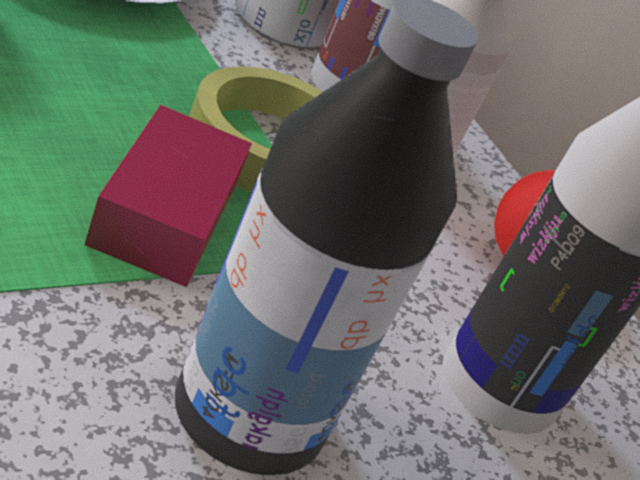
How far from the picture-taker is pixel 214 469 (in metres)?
0.42

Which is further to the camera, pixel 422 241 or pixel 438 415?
pixel 438 415

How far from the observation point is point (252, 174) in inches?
22.40

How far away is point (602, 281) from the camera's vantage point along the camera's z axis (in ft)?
1.47

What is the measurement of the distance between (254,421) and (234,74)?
0.27 metres

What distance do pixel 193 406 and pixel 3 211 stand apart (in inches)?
5.64

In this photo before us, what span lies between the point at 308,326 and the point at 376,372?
131 millimetres

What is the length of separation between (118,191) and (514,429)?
218 millimetres

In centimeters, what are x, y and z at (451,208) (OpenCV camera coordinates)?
(4.6, -1.1, 37.1)

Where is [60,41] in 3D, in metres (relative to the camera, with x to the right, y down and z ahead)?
(-0.153, -0.117, 0.624)

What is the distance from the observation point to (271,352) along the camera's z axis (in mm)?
391

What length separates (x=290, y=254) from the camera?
0.37 meters

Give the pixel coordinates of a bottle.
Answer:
[328, 249]

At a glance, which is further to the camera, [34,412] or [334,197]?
[34,412]

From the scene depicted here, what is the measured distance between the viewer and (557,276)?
1.492 feet

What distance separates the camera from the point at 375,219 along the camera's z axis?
1.151 ft

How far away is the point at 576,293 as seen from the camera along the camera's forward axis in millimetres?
454

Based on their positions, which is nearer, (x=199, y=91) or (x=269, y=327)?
(x=269, y=327)
